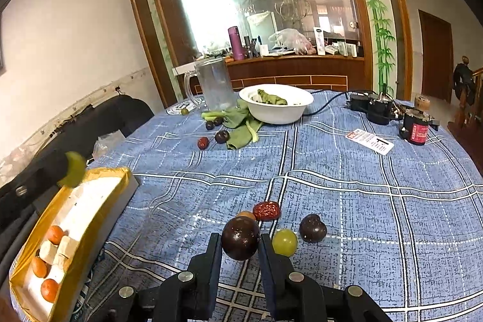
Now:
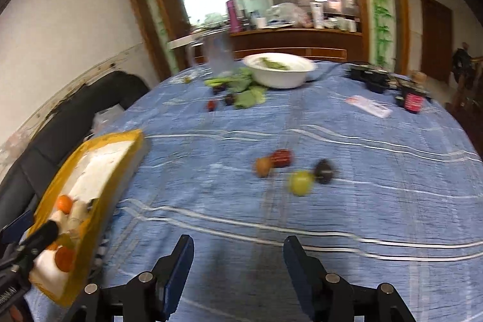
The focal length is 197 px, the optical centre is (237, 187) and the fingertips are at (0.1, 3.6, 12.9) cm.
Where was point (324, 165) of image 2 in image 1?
[312, 223]
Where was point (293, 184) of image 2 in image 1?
[276, 243]
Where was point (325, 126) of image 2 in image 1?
[320, 171]
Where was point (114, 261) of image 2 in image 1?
[93, 304]
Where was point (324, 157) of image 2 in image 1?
[315, 209]
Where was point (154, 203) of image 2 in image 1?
[134, 250]
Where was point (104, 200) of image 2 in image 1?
[89, 240]
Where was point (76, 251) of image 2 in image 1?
[59, 287]
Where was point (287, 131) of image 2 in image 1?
[277, 177]
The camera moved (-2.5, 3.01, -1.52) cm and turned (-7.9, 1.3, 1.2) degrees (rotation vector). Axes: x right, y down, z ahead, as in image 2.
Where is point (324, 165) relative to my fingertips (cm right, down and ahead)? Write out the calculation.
Same point in image 1: (312, 223)
Lens distortion: too large to triangulate
Estimated depth ~ 18.8 cm
Right of the camera ~ 8.9 cm
Down from the camera ~ -2.3 cm
From the fingertips = (right, down, depth) - fingertips = (8.9, -2.3, 18.8) - (0.1, 3.6, 12.9) = (8.8, -5.9, 5.9) cm
Between the fingers? no
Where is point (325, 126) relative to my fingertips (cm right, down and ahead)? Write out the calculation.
Same point in image 1: (320, 171)
Lens distortion: too large to triangulate
Estimated depth ~ 25.6 cm
Right of the camera ~ 12.9 cm
Down from the camera ~ -8.9 cm
From the fingertips = (right, down, depth) - fingertips = (12.9, -8.9, 25.6) - (0.1, 3.6, 12.9) = (12.8, -12.5, 12.7) cm
Between the fingers? no
